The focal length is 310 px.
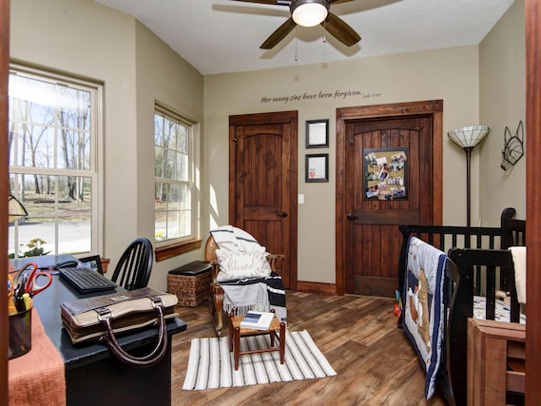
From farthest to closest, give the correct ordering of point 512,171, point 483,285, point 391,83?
point 391,83 → point 483,285 → point 512,171

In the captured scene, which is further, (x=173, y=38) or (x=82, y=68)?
(x=173, y=38)

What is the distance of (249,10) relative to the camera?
272cm

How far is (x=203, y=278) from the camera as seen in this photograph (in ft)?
10.9

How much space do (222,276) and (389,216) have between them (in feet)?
6.72

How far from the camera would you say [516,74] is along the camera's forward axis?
95.7 inches

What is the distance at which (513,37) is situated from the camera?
2.51m

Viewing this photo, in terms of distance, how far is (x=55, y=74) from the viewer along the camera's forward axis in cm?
248

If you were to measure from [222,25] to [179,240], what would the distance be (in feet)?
7.70

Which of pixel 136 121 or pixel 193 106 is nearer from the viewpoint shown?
pixel 136 121

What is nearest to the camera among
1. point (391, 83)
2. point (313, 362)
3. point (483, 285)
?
point (313, 362)

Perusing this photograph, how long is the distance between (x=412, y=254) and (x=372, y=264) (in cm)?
150

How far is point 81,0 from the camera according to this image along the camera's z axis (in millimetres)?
2551

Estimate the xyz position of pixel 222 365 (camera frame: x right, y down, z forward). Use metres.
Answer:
(-0.32, 1.08, 2.07)

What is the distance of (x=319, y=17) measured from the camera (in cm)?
202

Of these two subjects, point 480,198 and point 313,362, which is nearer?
point 313,362

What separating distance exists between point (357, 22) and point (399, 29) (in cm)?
46

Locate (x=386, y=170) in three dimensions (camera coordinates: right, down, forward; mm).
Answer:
(1333, -372, 3586)

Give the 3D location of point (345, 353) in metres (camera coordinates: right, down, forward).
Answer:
(0.54, 1.09, 2.26)

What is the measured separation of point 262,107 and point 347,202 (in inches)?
62.0

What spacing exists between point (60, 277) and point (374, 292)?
3157mm

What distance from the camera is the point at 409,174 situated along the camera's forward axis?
3.53 meters

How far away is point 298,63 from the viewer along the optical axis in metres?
3.74
